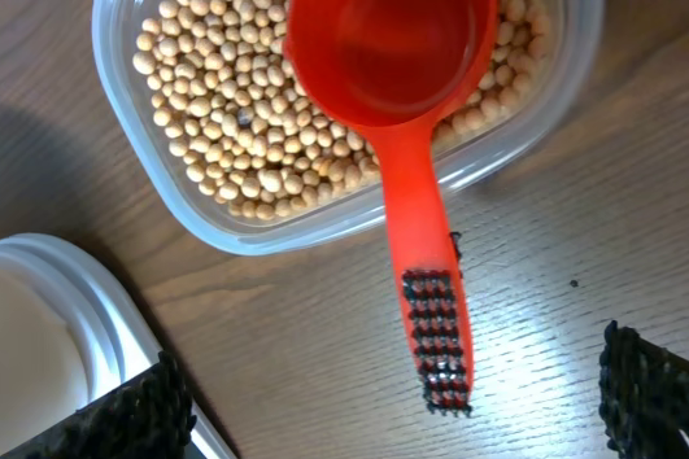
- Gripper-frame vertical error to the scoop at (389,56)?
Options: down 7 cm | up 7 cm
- up 7 cm
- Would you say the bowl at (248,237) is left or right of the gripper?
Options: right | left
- left
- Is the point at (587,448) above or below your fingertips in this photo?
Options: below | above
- below
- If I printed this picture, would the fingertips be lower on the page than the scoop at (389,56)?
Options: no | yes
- yes
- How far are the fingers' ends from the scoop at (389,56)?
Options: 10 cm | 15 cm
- 10 cm
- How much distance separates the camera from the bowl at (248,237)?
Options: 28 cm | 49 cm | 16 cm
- 16 cm
